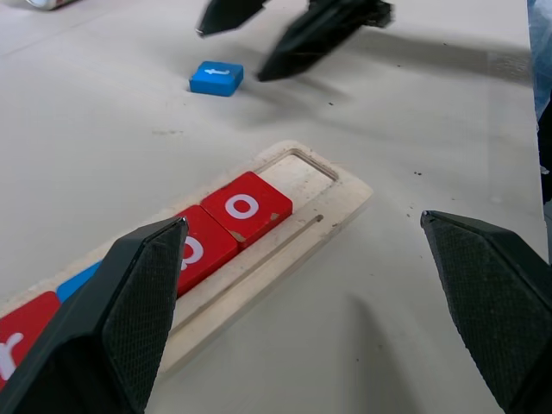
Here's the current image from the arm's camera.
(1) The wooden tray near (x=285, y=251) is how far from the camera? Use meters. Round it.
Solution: That's 0.14 m.
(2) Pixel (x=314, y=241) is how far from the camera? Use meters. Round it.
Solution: That's 0.15 m.
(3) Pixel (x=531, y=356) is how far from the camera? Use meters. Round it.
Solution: That's 0.06 m.
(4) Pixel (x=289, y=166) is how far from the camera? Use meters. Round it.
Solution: That's 0.18 m.
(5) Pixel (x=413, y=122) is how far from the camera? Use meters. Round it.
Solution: That's 0.21 m.
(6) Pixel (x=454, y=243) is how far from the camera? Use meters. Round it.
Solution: That's 0.09 m.
